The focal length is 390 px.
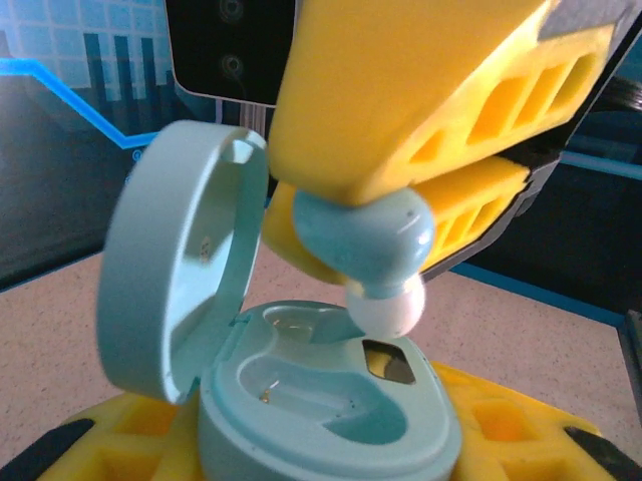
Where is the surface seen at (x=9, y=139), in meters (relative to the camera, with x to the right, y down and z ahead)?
(-0.372, -0.120, 0.461)

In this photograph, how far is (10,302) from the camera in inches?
18.22

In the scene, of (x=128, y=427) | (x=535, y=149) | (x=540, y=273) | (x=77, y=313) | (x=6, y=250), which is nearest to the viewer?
(x=128, y=427)

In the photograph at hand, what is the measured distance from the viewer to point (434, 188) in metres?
0.074

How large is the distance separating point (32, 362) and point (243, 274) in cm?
42.2

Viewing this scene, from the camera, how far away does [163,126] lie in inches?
25.33

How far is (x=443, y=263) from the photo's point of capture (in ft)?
0.294

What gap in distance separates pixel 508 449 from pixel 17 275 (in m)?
0.630

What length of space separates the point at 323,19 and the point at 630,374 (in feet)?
1.964

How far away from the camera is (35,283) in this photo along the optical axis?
0.501m

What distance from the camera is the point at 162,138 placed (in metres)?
0.044

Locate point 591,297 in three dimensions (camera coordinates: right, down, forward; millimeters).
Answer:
(430, 91, 614)

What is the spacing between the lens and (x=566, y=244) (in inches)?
23.91

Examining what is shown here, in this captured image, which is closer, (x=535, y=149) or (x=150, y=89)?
(x=535, y=149)

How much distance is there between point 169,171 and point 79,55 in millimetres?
591

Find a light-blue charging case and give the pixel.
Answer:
[331, 410]

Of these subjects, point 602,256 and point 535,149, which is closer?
point 535,149

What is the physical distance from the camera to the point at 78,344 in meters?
0.415
